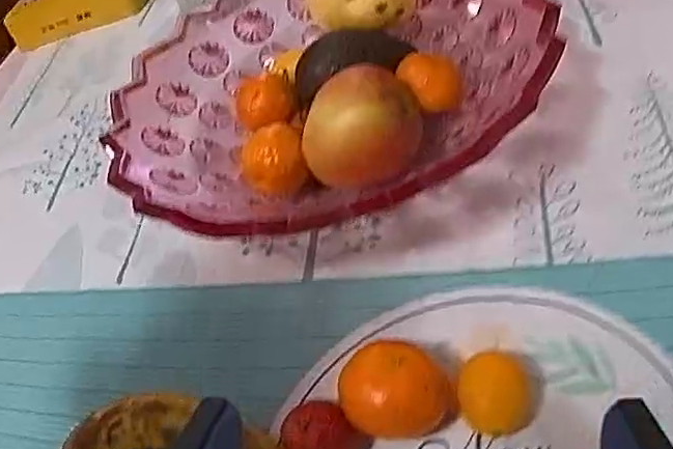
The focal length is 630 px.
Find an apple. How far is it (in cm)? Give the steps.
Location: (364, 128)
Edge pixels: (304, 155), (415, 100)
Apparent span = sqrt((415 - 304)^2 + (155 - 100)^2) = 124 px
Physical span: about 6.5 cm
Depth = focal length * physical span / apparent span = 630 * 6.5 / 124 = 33.0 cm
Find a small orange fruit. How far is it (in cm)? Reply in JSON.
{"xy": [272, 160], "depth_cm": 33.8}
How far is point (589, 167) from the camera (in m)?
0.350
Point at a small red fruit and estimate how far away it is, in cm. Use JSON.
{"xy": [317, 436], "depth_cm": 25.1}
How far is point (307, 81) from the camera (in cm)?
37.4
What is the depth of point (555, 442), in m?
0.259
